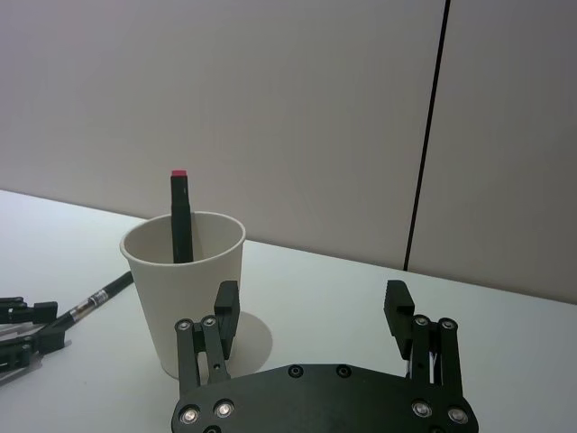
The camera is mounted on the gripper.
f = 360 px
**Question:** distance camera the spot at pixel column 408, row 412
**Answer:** about 10.3 centimeters

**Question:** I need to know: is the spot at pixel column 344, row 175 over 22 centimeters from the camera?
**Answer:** yes

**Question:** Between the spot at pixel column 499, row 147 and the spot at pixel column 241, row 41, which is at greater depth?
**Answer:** the spot at pixel column 241, row 41

